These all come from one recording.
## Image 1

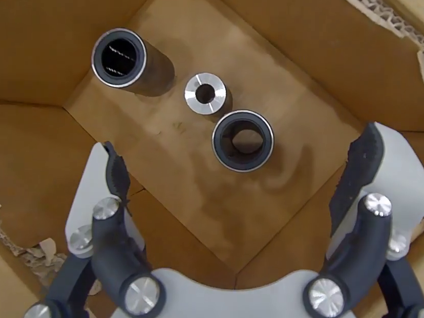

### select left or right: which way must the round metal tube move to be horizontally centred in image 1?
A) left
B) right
B

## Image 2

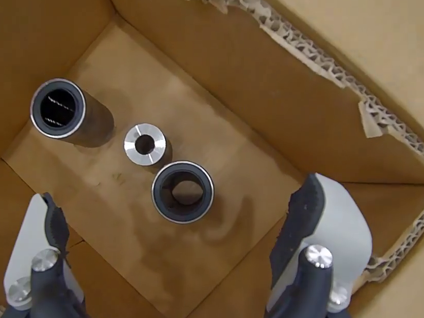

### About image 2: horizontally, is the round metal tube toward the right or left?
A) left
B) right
A

